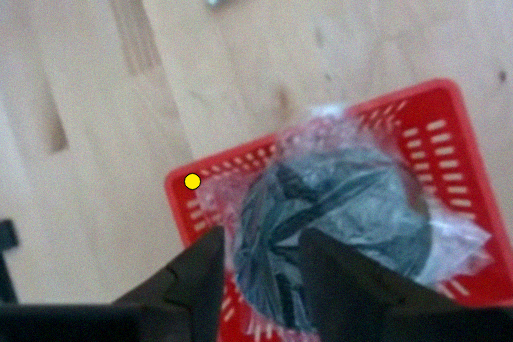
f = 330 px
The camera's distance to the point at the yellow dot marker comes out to 0.184 m.
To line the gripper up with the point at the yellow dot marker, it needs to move 0.032 m left.
